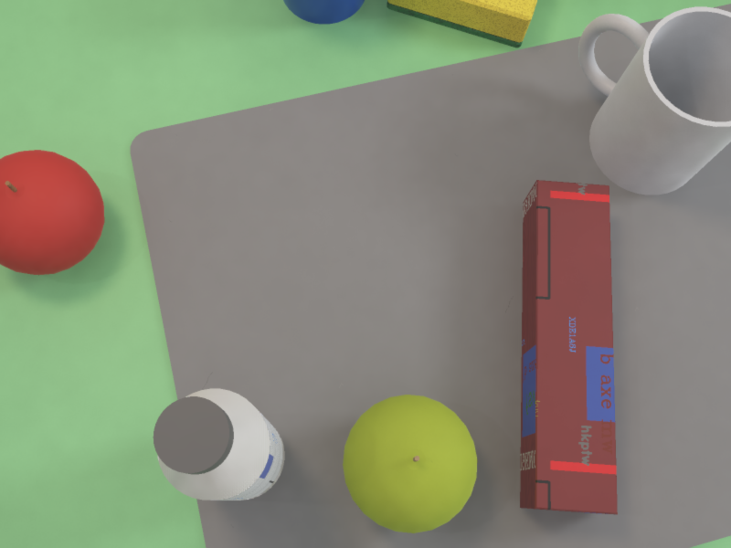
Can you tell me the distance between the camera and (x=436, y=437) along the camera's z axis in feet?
1.30

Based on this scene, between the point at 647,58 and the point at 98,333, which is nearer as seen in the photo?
the point at 647,58

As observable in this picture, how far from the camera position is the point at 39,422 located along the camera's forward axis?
45.9 centimetres

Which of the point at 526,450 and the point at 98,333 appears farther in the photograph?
the point at 98,333

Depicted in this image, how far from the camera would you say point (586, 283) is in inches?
17.77

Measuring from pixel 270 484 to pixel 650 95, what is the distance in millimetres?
308

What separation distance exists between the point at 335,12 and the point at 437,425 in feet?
0.98

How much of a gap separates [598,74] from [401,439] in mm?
280

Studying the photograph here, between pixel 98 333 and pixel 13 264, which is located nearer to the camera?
pixel 13 264

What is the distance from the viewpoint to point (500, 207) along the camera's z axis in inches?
19.90

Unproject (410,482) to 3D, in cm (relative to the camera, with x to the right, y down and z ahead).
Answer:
(2.3, 10.7, 38.8)

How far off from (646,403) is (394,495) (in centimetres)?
18.3

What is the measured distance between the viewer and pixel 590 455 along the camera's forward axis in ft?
1.39

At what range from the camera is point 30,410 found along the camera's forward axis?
460mm

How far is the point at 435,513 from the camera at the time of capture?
0.39 meters

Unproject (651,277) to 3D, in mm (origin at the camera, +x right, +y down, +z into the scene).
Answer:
(186, 2, 495)

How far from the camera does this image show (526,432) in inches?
17.60

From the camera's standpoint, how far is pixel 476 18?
1.726ft

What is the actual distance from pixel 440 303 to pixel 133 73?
0.27 metres

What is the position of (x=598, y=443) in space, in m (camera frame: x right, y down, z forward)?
(0.131, 0.095, 0.425)

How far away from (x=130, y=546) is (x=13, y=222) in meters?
0.20
